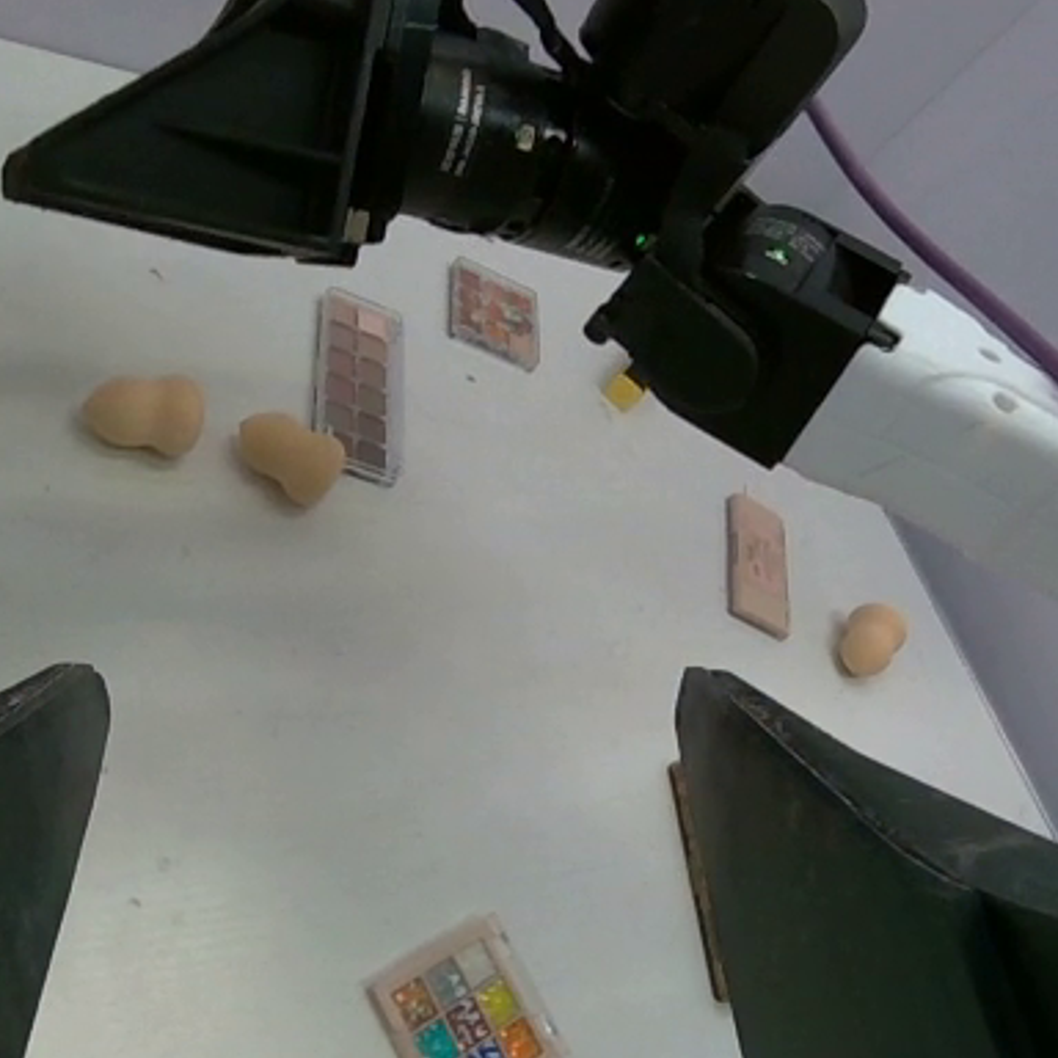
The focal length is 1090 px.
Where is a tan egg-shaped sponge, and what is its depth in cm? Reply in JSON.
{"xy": [296, 458], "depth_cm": 55.0}
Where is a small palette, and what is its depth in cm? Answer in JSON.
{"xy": [475, 1037], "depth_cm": 46.9}
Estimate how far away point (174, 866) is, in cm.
44.2
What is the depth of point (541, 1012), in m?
0.49
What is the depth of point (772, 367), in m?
0.34
